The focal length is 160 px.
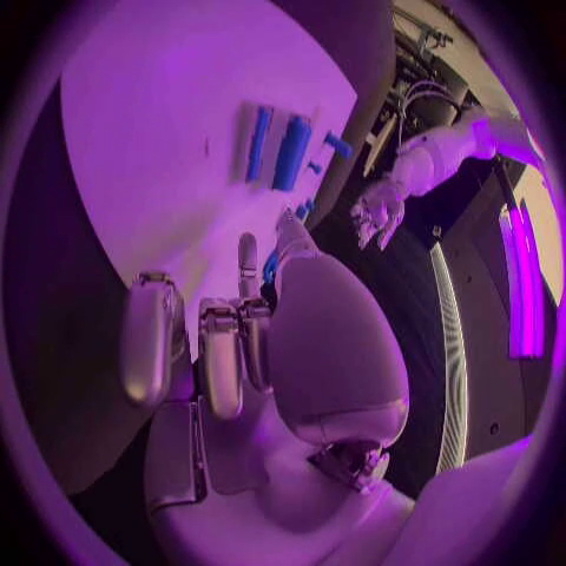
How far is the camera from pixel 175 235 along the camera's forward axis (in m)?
0.110

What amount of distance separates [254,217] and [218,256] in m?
0.062

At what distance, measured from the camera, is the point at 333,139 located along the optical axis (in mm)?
202

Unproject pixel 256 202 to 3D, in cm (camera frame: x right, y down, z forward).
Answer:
(-2.9, -7.9, 18.4)

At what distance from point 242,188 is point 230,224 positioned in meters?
0.035

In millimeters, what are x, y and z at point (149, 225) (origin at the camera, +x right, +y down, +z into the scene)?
(-91, -31, 85)

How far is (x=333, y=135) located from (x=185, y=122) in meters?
0.223

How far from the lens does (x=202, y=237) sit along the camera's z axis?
0.140 metres

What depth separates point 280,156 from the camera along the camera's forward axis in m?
0.140

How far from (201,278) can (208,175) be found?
9.8cm

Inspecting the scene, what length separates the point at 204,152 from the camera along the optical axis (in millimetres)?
92

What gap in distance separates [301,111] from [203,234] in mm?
153

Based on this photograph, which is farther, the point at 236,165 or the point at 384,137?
the point at 384,137

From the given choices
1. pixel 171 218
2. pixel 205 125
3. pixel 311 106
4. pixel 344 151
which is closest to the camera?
pixel 205 125

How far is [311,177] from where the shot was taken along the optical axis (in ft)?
0.890

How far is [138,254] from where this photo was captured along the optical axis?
0.087 m

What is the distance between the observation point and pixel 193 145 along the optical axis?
8.2 cm

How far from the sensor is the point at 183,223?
112 millimetres

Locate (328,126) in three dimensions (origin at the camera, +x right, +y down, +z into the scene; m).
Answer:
(0.078, -0.202, 0.203)

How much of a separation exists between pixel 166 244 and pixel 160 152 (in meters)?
0.059

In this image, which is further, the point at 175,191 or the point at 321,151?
the point at 321,151

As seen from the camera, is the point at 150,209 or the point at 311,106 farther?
the point at 311,106

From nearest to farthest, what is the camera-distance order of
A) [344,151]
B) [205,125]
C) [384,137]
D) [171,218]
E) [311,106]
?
[205,125]
[171,218]
[311,106]
[344,151]
[384,137]
